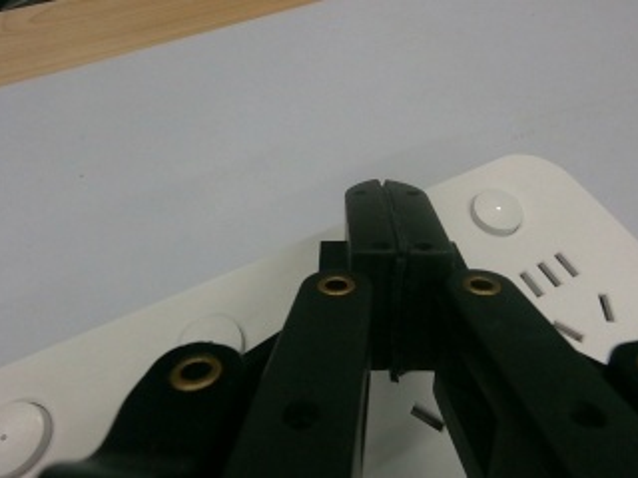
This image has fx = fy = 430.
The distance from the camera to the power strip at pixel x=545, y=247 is 0.116 m.
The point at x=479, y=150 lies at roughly 0.179 m from the camera.
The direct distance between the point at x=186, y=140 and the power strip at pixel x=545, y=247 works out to 0.141 m.
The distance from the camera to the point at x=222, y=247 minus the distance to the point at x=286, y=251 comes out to 0.036 m.
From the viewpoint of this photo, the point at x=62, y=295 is 0.143 m away.
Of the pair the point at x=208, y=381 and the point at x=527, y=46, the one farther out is the point at x=527, y=46.
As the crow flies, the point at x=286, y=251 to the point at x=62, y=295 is 0.079 m.
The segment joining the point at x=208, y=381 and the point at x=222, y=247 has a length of 0.098 m.
